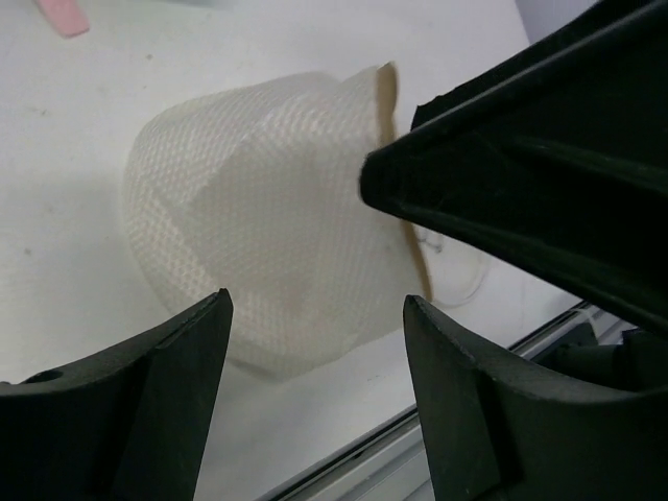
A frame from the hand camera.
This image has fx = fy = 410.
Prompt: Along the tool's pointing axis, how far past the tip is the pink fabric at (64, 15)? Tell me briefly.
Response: 6.7 inches in the pointing direction.

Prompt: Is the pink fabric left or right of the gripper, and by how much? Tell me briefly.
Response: From here, 6.0 inches left.

